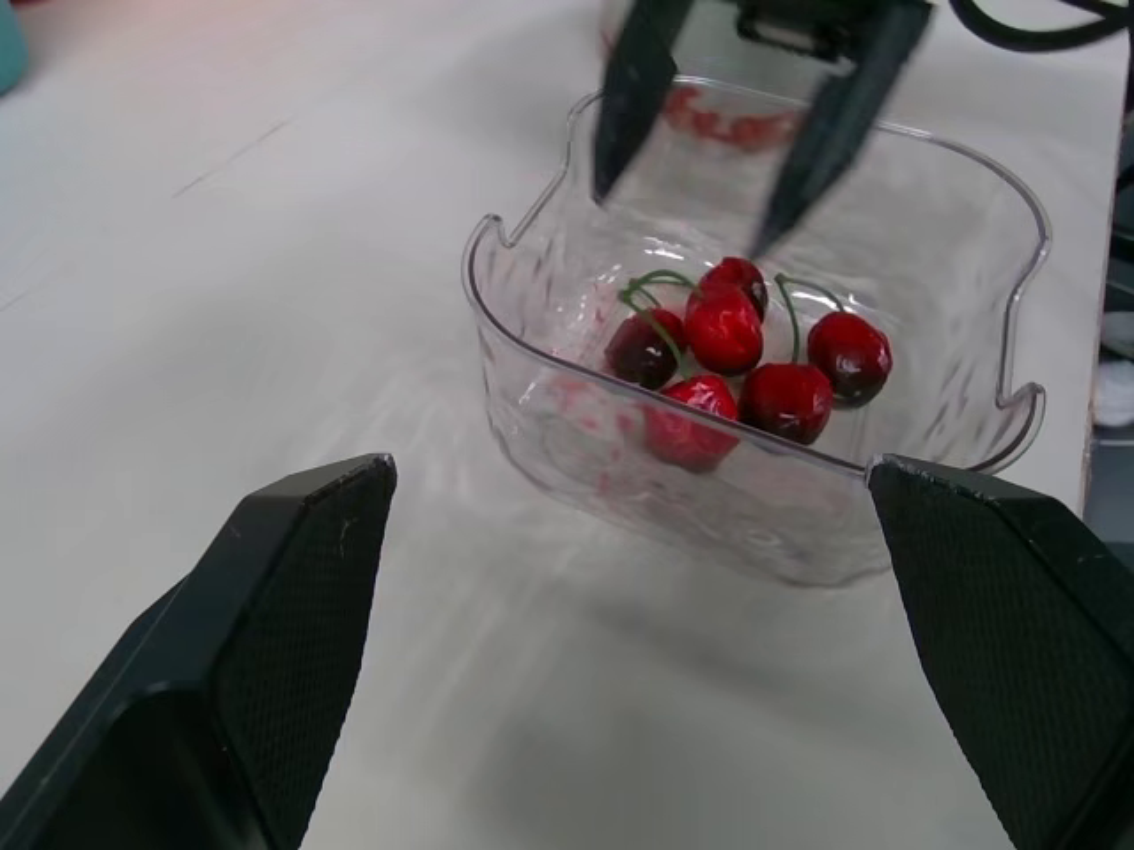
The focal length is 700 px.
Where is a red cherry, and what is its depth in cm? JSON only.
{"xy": [847, 349], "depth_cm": 24.2}
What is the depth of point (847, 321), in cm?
24.7
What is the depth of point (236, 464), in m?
0.223
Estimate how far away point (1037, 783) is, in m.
0.066
